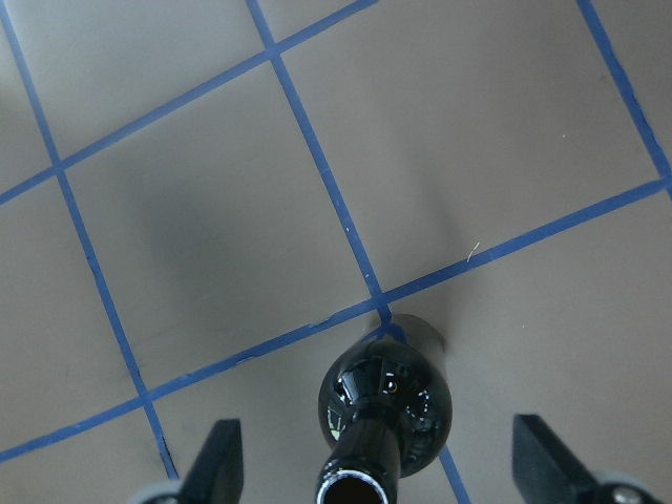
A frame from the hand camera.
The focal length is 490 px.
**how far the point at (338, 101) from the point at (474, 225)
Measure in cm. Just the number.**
15.6

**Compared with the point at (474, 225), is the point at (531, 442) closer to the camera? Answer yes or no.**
yes

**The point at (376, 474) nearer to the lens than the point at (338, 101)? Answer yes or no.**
yes

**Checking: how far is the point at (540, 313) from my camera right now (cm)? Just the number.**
38.6

